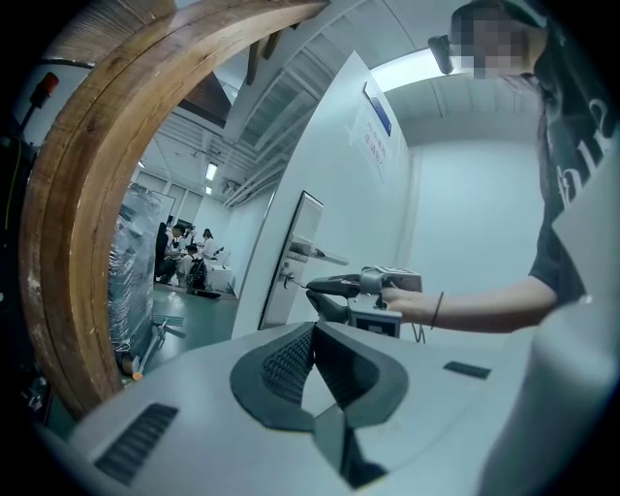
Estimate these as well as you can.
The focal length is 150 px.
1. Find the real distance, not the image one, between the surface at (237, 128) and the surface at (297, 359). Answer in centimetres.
~250 cm
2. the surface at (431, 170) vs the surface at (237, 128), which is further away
I'd go with the surface at (237, 128).
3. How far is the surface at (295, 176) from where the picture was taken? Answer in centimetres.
Roughly 30 cm.
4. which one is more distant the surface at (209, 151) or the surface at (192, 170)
Probably the surface at (192, 170).
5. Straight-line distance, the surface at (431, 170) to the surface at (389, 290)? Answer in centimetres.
Roughly 119 cm in a straight line.
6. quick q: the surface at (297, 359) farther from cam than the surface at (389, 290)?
no
